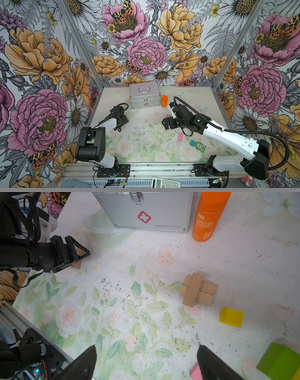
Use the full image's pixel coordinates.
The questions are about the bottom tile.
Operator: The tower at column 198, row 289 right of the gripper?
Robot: yes
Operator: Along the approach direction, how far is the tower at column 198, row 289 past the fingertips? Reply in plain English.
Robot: The along-axis distance from the fingertips to the tower at column 198, row 289 works out to 16 centimetres.
